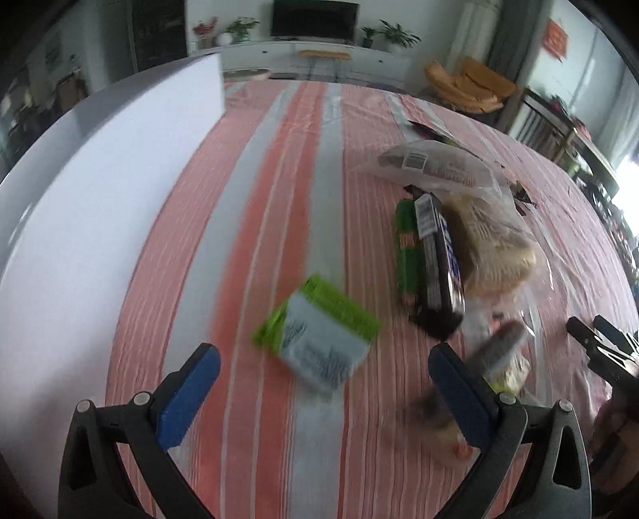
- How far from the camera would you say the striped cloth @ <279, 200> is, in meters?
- About 0.209 m
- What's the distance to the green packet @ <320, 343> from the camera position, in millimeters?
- About 137 mm
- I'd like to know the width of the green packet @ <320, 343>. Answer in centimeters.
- About 5.7 cm
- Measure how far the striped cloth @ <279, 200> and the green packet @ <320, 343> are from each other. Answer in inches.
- About 5.2 in
